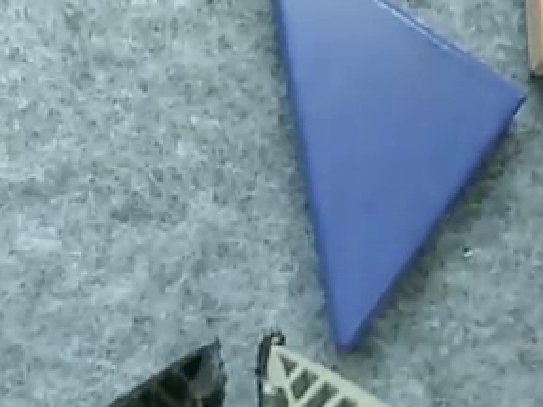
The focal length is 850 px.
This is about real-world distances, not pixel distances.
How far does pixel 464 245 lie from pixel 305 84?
0.116ft

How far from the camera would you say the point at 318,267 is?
0.438 ft

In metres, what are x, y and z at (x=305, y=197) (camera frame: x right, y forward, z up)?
(0.005, 0.135, 0.001)

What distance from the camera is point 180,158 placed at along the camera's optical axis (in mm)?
137

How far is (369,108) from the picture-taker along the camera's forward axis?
0.416 feet

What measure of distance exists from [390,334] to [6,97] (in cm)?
7.2

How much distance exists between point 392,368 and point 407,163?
0.032 metres

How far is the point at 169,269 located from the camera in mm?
135

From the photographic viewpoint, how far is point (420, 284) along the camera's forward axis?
0.436 feet

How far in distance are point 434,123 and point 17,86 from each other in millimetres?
66

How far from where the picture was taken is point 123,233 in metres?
0.136

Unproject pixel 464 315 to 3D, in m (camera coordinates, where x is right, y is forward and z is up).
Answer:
(0.030, 0.132, -0.017)

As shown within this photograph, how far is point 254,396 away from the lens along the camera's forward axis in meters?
0.131

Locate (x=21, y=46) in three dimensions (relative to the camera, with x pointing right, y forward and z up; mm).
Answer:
(-40, 140, 25)

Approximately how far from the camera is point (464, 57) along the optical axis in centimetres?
12.7

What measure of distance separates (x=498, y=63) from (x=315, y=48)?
0.030 metres

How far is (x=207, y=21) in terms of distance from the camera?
0.139 meters
